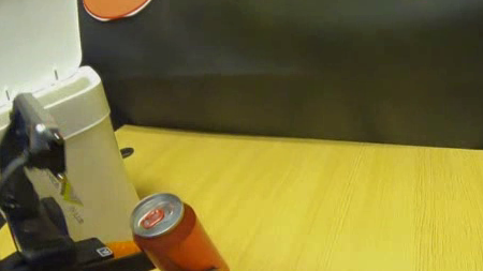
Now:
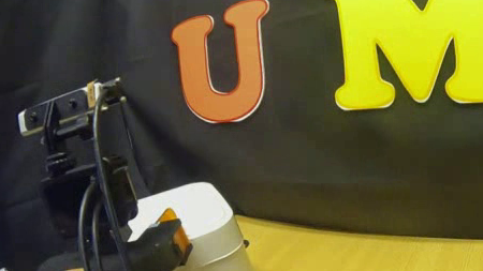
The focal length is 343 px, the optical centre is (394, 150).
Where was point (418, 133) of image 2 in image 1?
[310, 21]
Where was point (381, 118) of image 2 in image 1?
[274, 5]
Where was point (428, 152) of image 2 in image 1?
[318, 43]
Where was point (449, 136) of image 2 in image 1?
[342, 25]
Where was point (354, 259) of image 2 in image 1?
[237, 162]
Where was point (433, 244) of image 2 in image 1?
[320, 148]
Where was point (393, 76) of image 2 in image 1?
out of view
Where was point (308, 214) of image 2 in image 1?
[193, 118]
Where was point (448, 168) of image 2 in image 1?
[337, 61]
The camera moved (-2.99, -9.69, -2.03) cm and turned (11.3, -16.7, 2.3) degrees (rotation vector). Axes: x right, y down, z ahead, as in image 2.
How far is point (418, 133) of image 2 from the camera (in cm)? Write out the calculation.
In image 1: (310, 21)
Lens distortion: too large to triangulate
Depth ≈ 60.6 cm
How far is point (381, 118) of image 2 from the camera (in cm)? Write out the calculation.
In image 1: (274, 5)
Lens distortion: too large to triangulate
Depth ≈ 61.6 cm
